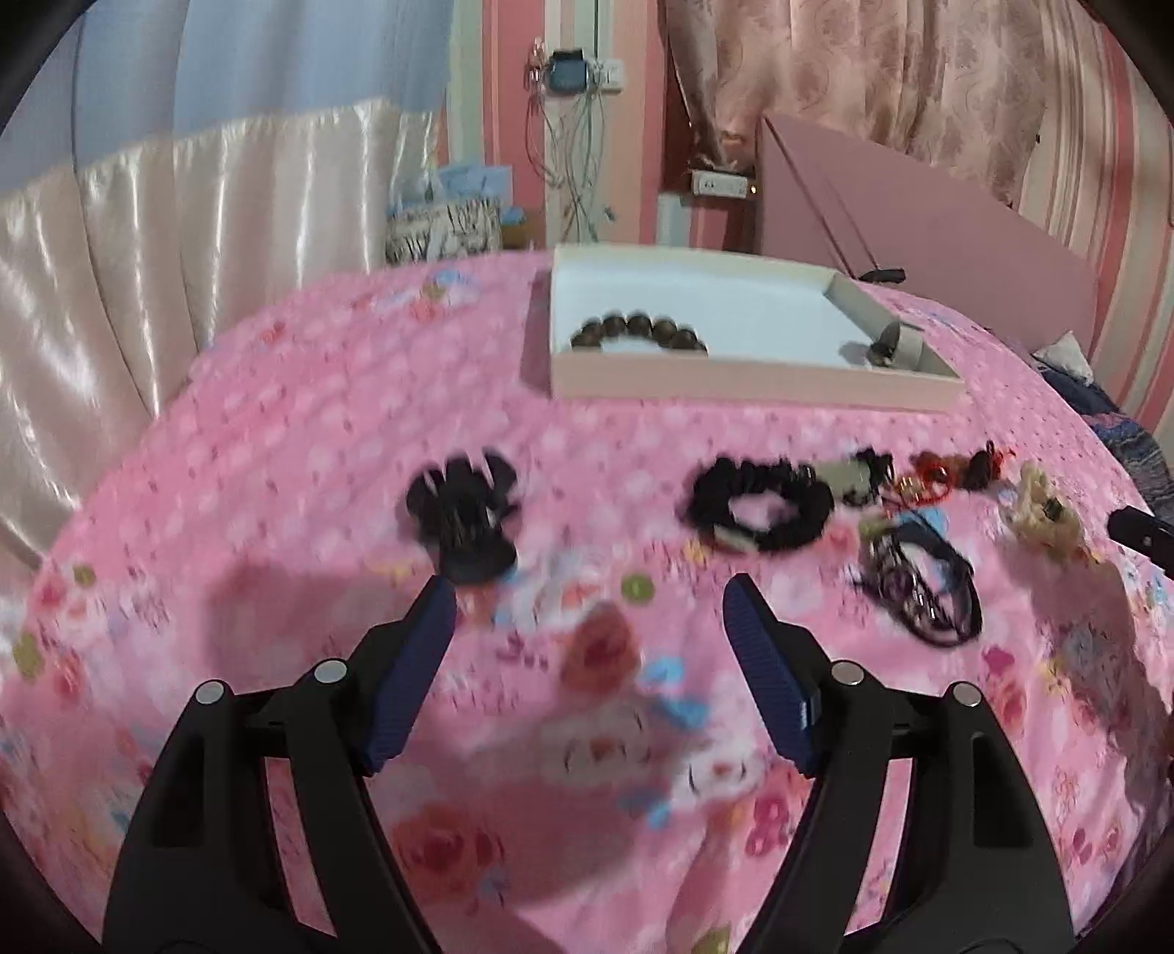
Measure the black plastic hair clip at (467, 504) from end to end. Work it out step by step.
True span ≈ 5.1 cm
Endpoints: (448, 460), (499, 576)
Span in pixels = √((499 - 448)² + (576 - 460)²) = 127 px
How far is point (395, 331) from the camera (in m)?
0.329
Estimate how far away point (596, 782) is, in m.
0.115
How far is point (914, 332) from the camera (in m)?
0.280
